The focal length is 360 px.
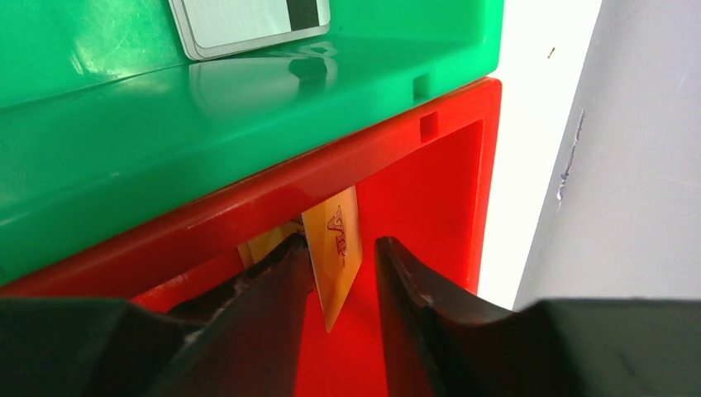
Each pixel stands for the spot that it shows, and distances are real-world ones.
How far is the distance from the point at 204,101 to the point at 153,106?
0.01 meters

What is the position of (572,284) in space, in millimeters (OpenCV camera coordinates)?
(256, 100, 402)

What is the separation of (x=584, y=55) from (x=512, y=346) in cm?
36.7

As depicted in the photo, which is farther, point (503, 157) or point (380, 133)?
point (503, 157)

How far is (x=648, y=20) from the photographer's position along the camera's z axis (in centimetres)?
31.0

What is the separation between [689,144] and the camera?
0.30 meters

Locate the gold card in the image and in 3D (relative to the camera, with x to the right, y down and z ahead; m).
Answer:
[332, 277], at (-0.006, 0.034, 0.150)

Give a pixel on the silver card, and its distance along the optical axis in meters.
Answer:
(248, 21), 0.122 meters

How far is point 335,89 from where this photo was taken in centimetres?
7.7

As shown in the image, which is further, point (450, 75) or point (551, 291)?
point (551, 291)

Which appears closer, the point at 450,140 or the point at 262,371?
the point at 262,371

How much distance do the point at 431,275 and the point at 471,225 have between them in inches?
1.52

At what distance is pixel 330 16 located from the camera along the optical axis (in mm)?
139

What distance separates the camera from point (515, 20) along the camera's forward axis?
236 millimetres

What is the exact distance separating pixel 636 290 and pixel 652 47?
0.23 meters

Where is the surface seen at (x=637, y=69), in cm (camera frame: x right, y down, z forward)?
(26.5, -11.7, 32.2)

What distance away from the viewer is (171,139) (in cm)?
6.2

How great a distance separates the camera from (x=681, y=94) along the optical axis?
0.30m

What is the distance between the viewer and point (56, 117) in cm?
8.3
